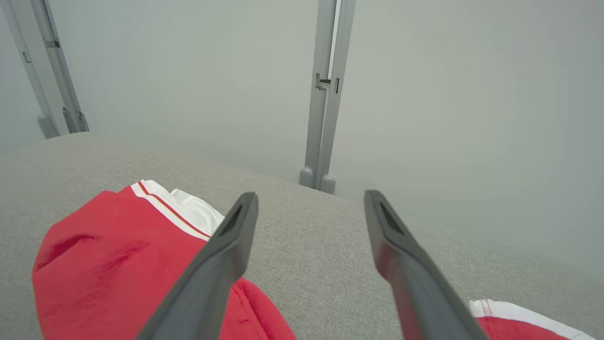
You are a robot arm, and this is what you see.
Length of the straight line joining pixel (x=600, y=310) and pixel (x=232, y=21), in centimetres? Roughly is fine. 85 cm
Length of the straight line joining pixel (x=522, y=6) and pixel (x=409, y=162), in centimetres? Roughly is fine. 35 cm
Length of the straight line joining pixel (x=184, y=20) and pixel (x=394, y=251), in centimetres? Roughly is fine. 86 cm
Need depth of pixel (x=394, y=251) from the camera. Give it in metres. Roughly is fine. 0.08 m
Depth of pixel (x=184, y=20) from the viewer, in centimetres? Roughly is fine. 73 cm
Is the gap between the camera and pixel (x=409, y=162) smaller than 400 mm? no
